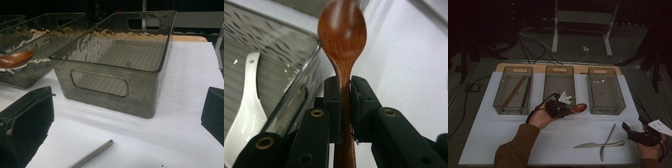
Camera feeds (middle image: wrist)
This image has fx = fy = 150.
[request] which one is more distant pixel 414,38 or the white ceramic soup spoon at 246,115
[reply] Pixel 414,38.
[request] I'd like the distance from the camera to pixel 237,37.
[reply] 19.5 centimetres.
